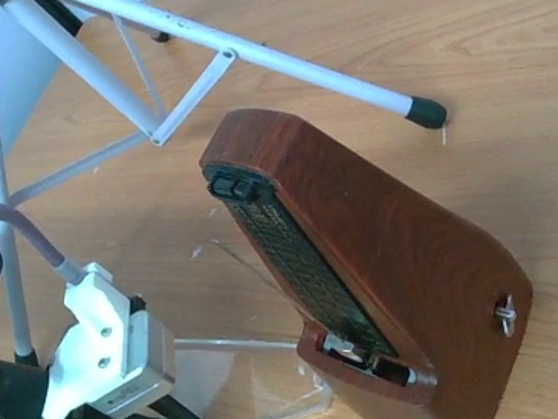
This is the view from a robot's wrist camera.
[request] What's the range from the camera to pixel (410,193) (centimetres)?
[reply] 24.3 cm
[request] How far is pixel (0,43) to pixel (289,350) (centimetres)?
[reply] 72.1 cm
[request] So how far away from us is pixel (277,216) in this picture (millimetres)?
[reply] 214 mm
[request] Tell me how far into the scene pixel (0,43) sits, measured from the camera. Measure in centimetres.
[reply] 87.9 cm
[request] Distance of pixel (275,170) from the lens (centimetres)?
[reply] 19.9 cm
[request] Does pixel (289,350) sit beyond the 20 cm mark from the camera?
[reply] Yes
